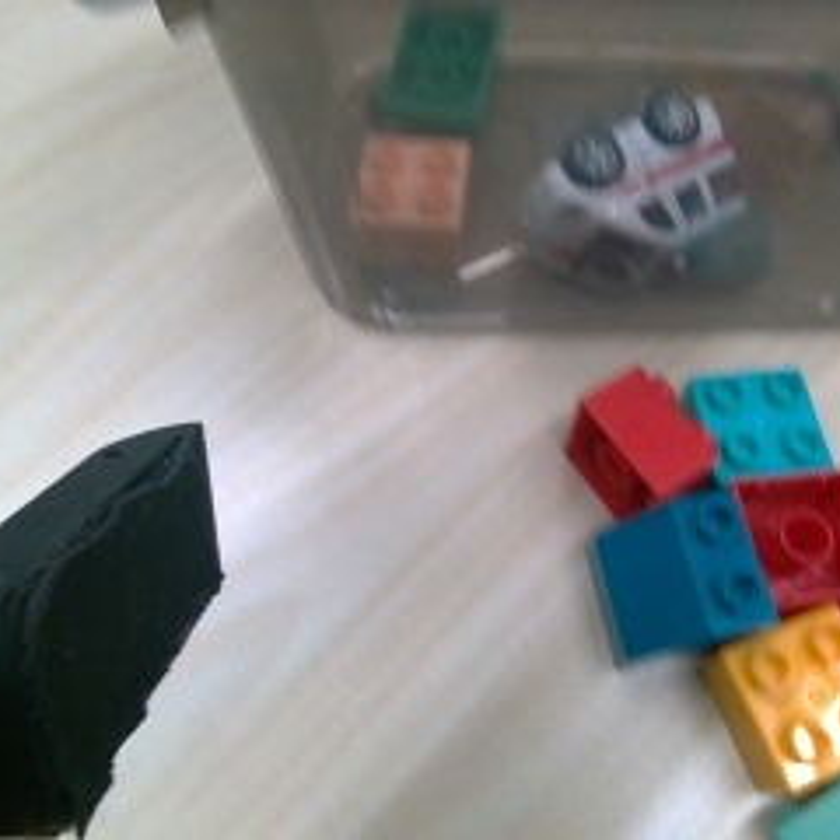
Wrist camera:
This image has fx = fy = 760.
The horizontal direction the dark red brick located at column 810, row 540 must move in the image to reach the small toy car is left.
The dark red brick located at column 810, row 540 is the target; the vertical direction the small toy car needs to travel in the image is down.
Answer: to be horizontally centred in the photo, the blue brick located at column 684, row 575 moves left.
